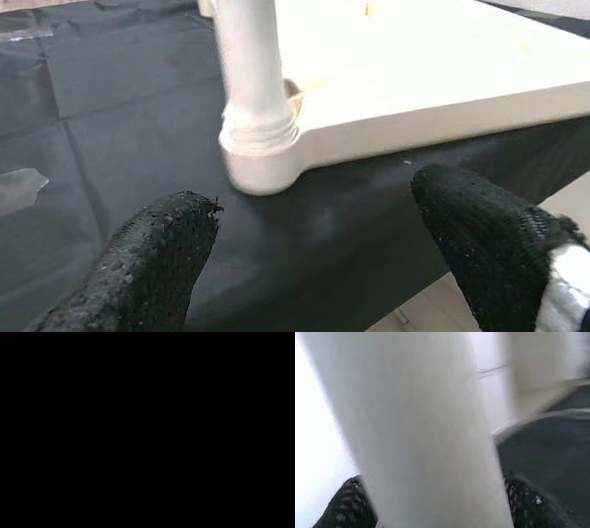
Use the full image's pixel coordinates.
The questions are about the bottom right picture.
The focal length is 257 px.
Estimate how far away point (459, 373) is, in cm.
5.1
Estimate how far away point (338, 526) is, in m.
0.062
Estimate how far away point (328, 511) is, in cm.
6.7
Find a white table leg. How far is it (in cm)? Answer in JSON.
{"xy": [420, 474], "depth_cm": 5.3}
